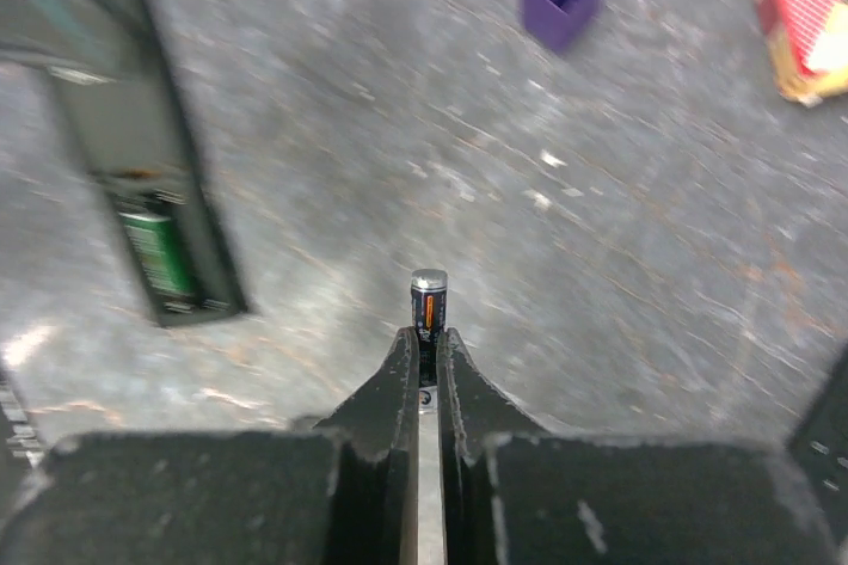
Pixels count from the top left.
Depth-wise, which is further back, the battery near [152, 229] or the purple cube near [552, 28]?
The purple cube
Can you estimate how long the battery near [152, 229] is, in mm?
About 36 millimetres
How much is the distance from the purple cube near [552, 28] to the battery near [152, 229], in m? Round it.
About 0.22 metres
